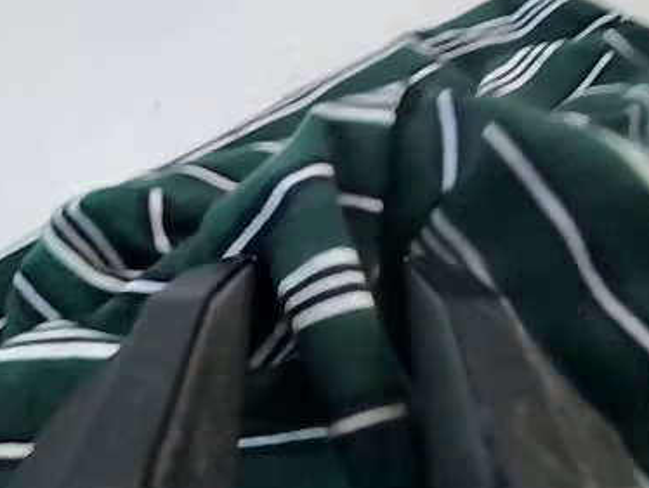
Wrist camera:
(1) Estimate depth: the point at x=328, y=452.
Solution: The point at x=328, y=452 appears at a camera distance of 0.087 m.
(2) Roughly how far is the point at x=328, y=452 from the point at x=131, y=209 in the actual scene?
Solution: Measured in 3D, the distance from the point at x=328, y=452 to the point at x=131, y=209 is 0.060 m.
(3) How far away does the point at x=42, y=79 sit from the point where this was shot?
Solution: The distance between the lens and the point at x=42, y=79 is 0.164 m.
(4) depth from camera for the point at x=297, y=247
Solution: Seen from the camera, the point at x=297, y=247 lies at a depth of 0.088 m.
